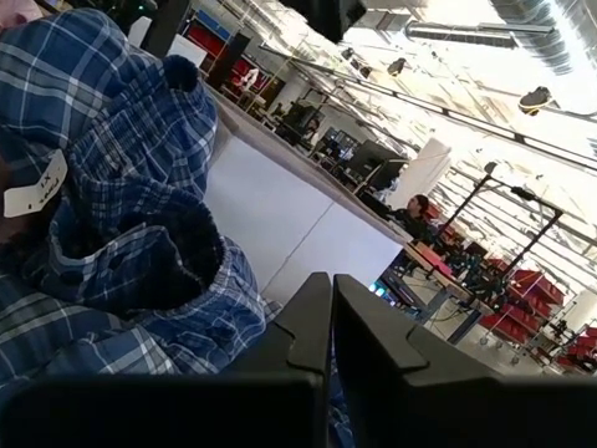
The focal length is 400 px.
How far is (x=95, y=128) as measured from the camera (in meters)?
0.23

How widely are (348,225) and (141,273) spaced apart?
26.8cm

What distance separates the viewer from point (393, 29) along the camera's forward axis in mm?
4048

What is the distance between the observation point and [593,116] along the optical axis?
9.720 feet

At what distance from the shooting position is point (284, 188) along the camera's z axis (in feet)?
1.30

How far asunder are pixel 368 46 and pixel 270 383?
459.7 cm

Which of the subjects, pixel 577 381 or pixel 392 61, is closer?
pixel 577 381

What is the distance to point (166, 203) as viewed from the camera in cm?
21.6

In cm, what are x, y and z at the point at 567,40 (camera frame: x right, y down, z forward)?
(177.0, -120.7, 263.0)

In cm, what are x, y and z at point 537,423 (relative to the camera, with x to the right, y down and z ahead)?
(2.1, 1.7, 3.5)

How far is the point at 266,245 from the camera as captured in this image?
42.5 cm

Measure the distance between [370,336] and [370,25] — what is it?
4.58 metres

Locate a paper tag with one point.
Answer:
[39,193]

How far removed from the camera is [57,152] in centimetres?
21.8

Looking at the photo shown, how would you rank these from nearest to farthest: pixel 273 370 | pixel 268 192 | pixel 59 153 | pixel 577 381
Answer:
pixel 577 381 → pixel 273 370 → pixel 59 153 → pixel 268 192

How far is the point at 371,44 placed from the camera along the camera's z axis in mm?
4149

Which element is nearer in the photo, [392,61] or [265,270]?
[265,270]

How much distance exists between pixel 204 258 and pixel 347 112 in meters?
4.37
